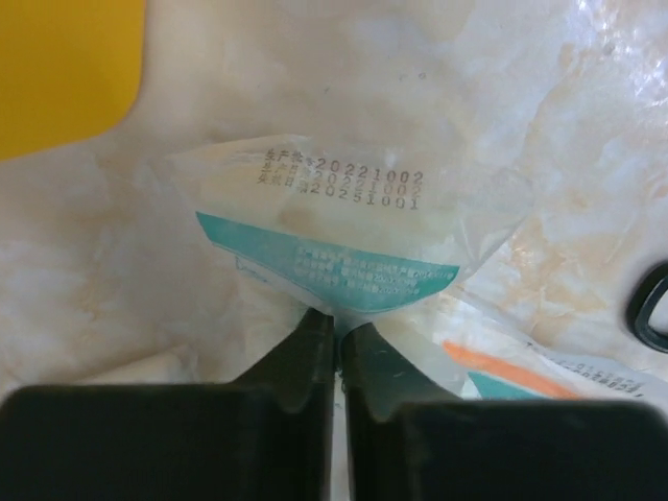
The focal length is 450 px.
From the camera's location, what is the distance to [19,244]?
161mm

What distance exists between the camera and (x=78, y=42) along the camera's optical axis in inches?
3.94

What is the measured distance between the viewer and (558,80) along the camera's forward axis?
0.432ft

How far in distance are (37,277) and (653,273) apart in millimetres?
218

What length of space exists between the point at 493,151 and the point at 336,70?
0.178 ft

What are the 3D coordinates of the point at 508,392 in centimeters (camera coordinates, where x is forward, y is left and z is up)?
(17.0, -6.7, -5.4)

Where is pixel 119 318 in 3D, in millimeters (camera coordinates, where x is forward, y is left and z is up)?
(170, 81, -26)

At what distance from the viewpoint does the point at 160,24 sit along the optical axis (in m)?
0.133

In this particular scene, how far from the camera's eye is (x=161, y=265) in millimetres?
161

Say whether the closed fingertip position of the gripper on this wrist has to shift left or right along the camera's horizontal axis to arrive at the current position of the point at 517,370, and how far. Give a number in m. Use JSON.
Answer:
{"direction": "right", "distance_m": 0.067}

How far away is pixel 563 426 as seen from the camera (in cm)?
3.1

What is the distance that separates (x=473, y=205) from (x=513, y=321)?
5.0 cm

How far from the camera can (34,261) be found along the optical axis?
163mm

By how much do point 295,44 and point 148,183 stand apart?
0.066m

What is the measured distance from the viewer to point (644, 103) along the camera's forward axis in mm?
132

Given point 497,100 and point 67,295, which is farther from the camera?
point 67,295

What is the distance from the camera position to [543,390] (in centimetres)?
17.0

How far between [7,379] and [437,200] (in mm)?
185

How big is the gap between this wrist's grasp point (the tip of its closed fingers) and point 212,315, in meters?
0.050

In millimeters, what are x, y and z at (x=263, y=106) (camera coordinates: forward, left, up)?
(139, 22, 44)

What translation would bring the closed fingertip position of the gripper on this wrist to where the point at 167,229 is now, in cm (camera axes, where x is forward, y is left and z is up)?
(0.7, 5.9, 2.7)

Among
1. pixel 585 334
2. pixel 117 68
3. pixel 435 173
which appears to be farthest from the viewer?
pixel 585 334

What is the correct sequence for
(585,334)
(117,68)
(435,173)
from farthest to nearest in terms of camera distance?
(585,334), (435,173), (117,68)

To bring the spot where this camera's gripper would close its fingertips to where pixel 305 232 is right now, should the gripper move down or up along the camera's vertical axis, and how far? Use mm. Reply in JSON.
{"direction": "up", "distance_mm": 24}

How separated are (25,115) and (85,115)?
2.4 cm

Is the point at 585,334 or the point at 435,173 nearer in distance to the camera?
the point at 435,173

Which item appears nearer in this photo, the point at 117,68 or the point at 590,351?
the point at 117,68
